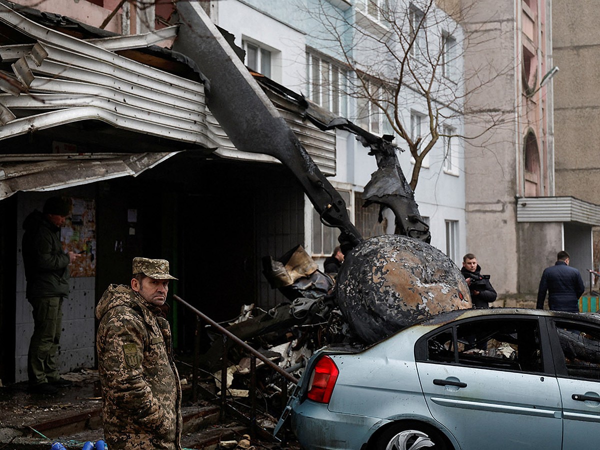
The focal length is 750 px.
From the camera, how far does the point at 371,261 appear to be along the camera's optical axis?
7297 millimetres

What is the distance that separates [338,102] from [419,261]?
8.94 meters

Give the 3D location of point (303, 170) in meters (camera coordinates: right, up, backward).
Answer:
(0.04, 0.60, -8.35)

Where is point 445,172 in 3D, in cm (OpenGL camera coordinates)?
(416, 150, -2158)

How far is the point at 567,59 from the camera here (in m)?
33.3

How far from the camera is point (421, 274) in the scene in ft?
23.6

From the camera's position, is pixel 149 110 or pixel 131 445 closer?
pixel 131 445

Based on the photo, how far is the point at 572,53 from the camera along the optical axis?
3309 centimetres

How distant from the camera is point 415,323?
5.86 meters

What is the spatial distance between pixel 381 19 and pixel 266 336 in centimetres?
989

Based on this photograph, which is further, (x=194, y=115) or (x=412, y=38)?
(x=412, y=38)

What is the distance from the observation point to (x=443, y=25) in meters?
20.4

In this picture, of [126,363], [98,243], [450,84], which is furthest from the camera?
[450,84]

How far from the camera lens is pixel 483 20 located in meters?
24.3

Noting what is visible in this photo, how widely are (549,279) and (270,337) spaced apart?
4808mm

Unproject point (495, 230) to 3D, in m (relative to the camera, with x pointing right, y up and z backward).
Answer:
(6.24, -0.18, -24.02)

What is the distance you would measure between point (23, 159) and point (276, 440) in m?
3.58

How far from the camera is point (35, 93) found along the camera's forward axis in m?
6.02

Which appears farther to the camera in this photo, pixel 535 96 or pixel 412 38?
pixel 535 96

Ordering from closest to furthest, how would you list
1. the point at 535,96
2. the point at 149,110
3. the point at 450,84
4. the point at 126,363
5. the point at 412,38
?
the point at 126,363 → the point at 149,110 → the point at 412,38 → the point at 450,84 → the point at 535,96

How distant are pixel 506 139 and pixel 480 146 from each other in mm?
3337

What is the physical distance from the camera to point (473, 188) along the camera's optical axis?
23.9m

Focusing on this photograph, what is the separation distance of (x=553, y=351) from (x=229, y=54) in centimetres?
490
